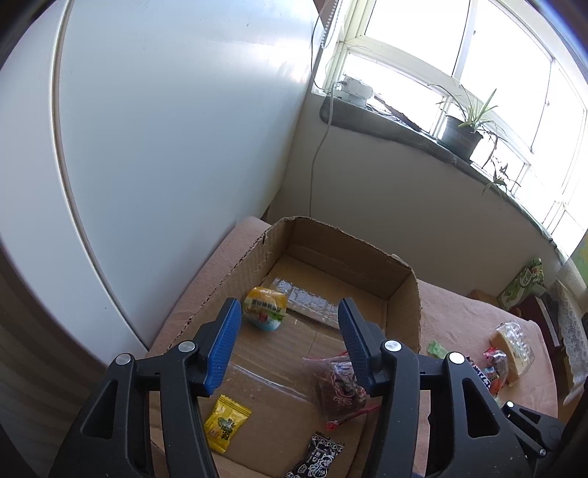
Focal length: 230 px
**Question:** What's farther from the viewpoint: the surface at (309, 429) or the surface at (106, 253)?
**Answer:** surface at (309, 429)

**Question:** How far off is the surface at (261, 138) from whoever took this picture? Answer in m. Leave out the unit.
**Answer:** 0.333

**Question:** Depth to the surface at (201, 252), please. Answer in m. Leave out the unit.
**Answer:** 0.255

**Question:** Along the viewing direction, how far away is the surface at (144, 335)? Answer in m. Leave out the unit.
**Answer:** 0.158

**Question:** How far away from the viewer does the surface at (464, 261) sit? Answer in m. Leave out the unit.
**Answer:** 0.699

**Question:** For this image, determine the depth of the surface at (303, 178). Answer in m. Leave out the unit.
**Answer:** 0.669

